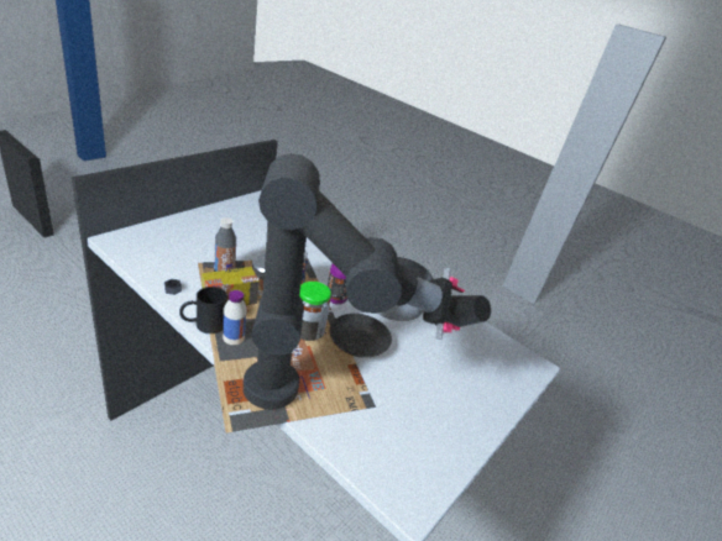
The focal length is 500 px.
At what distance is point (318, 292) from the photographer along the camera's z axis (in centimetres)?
114.6

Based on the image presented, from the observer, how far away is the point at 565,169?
2545 mm

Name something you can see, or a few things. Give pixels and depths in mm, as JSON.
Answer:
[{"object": "jar", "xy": [314, 310], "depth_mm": 1133}, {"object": "bowl", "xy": [360, 335], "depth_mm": 1238}, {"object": "mug", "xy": [208, 314], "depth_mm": 1116}, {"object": "bottle", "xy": [225, 246], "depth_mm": 1272}]

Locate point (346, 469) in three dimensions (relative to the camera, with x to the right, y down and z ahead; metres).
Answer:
(-0.027, 0.373, 0.929)

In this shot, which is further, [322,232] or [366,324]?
[366,324]

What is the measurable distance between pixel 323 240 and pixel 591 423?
1.95m

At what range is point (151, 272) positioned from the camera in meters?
1.29

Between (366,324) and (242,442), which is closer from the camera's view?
(366,324)

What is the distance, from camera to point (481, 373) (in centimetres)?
121.3

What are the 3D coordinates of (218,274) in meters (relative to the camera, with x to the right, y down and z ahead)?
(-0.348, 0.011, 1.216)

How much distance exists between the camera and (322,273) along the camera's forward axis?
4.701ft

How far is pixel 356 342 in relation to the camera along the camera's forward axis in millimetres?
1213

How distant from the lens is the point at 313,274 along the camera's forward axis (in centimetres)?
141.9

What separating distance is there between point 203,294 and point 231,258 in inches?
6.94

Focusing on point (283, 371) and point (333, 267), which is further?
point (333, 267)

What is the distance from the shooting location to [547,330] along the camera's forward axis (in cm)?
273.2

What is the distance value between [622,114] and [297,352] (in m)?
1.99

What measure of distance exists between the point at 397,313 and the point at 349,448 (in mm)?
426
